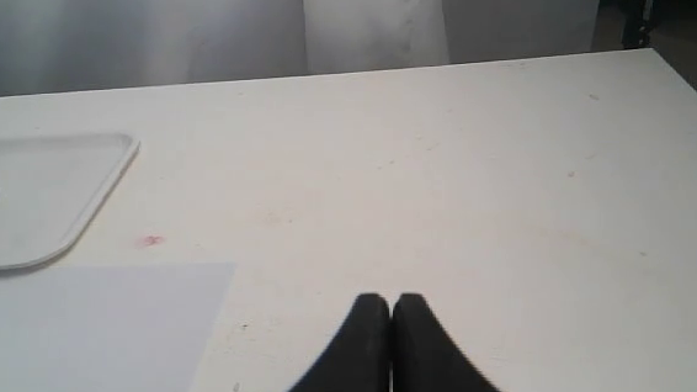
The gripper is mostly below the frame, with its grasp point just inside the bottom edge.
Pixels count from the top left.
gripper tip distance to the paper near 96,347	30 centimeters.
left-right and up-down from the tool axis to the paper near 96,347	Left: 17 centimeters and down: 13 centimeters.
